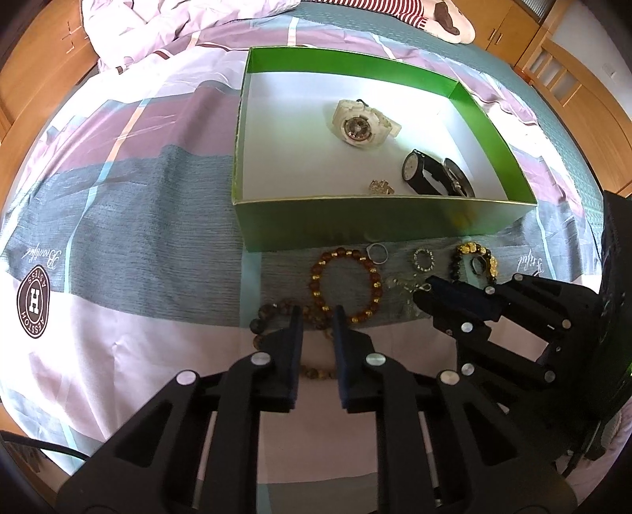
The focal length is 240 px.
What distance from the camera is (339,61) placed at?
0.208 metres

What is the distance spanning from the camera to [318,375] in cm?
15.5

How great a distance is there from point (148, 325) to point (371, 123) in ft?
0.842

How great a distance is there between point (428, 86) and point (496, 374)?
32.5 centimetres

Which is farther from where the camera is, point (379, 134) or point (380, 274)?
point (379, 134)

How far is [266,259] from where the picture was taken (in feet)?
0.591

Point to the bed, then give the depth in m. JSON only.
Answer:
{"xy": [158, 206], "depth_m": 0.169}

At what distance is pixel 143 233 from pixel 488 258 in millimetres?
324

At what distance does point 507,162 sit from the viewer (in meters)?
0.192

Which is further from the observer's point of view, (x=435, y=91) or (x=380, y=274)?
(x=435, y=91)

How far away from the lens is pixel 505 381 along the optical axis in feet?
0.261

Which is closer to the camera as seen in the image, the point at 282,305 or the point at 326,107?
the point at 282,305

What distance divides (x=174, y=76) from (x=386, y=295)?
0.408 m

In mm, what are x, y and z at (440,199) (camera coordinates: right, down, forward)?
(78, -33, 135)

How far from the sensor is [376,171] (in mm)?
227

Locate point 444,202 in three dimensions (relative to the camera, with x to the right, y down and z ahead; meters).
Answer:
(0.084, -0.032, 0.140)

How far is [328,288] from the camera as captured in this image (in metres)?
0.180

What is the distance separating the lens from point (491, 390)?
0.270 feet
